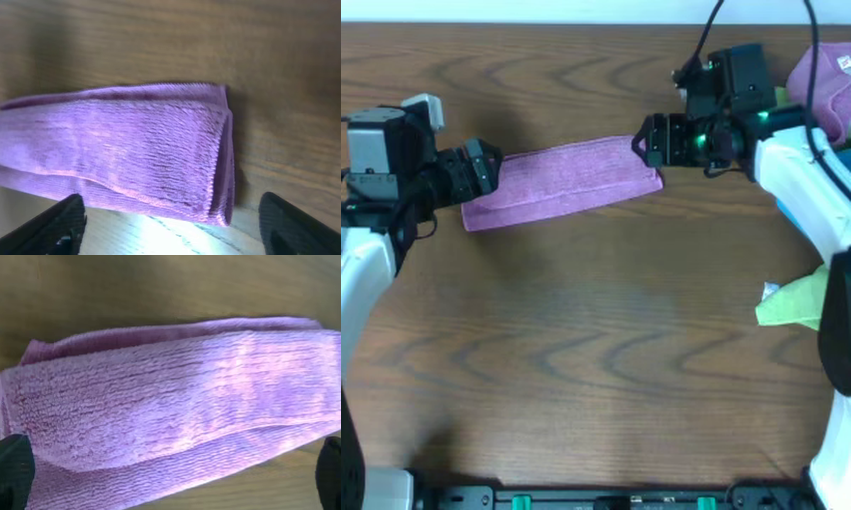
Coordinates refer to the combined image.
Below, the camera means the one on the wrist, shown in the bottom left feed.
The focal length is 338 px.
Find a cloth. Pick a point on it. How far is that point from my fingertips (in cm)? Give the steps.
Where the fingertips would meet: at (168, 453), depth ≈ 9.5 cm
Cloth: at (181, 400), depth ≈ 23.0 cm
Forward = object depth - fingertip depth = 23.0 - 9.5 = 13.5 cm
Right of the fingertips ≈ 0.7 cm
Down from the fingertips ≈ 1.2 cm
Distance = √(forward² + right² + down²) = √(13.5² + 0.7² + 1.2²) = 13.6 cm
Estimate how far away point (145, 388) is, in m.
0.217
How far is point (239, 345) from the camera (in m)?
0.265
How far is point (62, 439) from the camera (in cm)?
19.1
